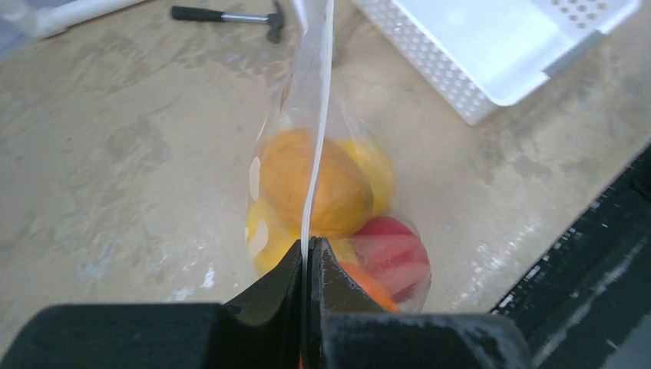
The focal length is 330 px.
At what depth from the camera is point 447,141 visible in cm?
41.6

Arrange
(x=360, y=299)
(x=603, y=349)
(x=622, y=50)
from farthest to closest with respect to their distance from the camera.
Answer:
1. (x=622, y=50)
2. (x=603, y=349)
3. (x=360, y=299)

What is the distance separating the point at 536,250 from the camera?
0.38m

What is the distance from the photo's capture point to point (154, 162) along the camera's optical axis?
431mm

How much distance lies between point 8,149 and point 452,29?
629 millimetres

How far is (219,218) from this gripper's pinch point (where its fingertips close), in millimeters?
293

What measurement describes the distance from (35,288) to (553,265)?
2.047 feet

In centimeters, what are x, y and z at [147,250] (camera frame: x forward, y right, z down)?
(40.6, -22.7, 7.8)

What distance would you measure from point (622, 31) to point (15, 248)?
840mm

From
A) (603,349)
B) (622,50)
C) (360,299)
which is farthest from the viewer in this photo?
(622,50)

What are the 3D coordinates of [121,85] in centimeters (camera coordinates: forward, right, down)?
(45.8, -29.3, -14.2)

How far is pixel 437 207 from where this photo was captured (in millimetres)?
399

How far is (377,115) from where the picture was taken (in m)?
0.43

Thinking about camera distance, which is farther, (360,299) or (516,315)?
(516,315)

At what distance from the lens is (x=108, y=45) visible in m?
0.47

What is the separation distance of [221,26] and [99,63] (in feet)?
0.60

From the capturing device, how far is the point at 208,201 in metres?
0.42

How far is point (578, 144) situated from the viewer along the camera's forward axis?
1.333ft

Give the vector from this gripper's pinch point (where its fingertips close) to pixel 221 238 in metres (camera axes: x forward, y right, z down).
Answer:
(0.257, -0.126, 0.039)

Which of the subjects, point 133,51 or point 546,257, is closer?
point 546,257

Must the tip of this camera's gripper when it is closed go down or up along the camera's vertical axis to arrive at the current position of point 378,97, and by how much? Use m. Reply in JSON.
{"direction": "up", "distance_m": 0.142}

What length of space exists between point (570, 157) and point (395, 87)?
23.3 cm

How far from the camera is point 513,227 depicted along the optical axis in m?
0.39

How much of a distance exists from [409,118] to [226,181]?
0.25 meters

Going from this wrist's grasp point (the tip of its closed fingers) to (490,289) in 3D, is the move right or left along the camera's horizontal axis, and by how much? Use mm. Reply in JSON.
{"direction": "right", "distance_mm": 192}

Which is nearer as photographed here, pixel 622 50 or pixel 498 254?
pixel 498 254

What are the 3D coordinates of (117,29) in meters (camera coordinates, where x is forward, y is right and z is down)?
(0.478, -0.312, -0.231)
